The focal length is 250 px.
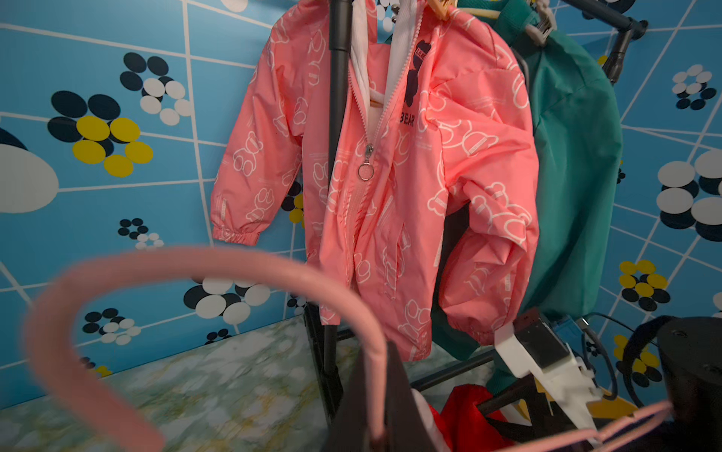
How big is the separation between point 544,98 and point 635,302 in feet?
1.829

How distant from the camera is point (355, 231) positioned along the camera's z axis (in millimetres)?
359

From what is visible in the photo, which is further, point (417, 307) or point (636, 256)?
point (636, 256)

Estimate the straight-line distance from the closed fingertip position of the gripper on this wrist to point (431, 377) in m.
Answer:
0.530

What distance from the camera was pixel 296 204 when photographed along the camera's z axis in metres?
0.567

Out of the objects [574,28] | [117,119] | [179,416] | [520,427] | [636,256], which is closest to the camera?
[520,427]

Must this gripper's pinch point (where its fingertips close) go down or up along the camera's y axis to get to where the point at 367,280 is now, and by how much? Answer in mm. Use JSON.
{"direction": "down", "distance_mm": 42}

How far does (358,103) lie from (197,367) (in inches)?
22.13

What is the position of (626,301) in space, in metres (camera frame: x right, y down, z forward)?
(0.571, 0.191, 0.569)

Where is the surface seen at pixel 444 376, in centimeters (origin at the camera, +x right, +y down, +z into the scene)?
(15.1, 32.6, 53.6)

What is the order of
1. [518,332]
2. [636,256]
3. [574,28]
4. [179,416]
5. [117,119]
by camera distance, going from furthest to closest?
1. [574,28]
2. [636,256]
3. [179,416]
4. [117,119]
5. [518,332]

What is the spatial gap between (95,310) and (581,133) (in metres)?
0.775

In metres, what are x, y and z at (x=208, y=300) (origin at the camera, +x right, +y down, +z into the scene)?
(-0.352, 0.175, 0.540)

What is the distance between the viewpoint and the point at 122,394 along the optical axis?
0.443 metres

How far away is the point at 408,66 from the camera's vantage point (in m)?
0.272

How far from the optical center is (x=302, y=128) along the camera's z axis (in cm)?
38.4

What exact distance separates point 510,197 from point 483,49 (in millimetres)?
146

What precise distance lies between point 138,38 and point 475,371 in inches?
32.62

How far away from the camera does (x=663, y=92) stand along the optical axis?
1.606ft

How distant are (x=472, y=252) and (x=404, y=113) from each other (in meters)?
0.170

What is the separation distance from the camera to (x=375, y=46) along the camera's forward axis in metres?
0.310

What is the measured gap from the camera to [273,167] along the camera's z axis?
0.435 m

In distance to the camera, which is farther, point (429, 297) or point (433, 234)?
point (429, 297)

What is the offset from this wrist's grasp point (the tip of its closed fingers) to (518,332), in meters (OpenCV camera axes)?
(0.116, 0.039, 0.107)

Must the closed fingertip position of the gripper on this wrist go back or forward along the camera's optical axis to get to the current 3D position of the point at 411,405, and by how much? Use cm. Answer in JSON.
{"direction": "back", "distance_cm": 3.0}

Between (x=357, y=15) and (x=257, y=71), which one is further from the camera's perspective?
(x=257, y=71)

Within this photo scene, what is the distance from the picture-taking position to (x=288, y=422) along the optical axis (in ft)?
1.433
